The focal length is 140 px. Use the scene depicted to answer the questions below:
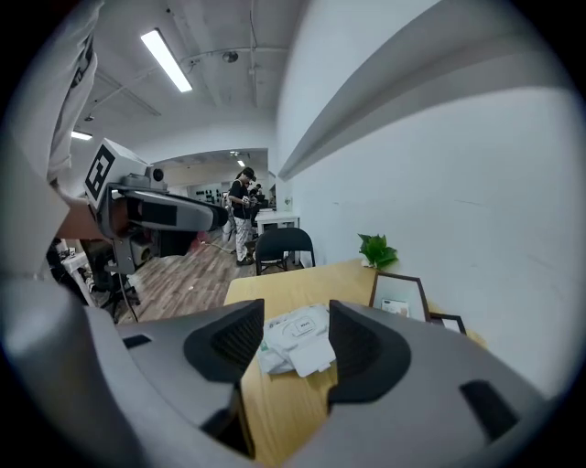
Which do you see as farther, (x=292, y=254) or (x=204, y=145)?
(x=204, y=145)

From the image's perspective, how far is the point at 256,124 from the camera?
105.07 inches

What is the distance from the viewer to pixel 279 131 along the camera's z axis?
221.7 cm

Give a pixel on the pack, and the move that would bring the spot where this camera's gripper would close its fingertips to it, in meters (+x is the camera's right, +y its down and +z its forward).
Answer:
(296, 338), offset (0.008, 0.155, 0.130)

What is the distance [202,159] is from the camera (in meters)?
4.104

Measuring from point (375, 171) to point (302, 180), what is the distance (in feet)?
3.989

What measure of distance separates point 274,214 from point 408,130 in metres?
2.064

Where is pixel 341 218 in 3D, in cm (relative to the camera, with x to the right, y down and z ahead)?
(29.2, -9.8, 86.2)

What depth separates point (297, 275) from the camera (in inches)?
22.07

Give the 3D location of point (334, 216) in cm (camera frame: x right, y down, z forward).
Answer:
(27.2, -12.5, 94.0)

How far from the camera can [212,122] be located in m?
2.452

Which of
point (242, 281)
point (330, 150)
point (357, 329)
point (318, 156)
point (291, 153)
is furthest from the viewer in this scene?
point (291, 153)

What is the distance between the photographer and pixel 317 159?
1.135 metres

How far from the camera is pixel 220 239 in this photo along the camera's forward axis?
3.587 m

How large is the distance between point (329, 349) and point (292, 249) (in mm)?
892

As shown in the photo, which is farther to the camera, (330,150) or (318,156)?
(318,156)

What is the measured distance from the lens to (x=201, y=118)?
236.9 centimetres

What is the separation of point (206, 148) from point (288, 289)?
366.2 cm
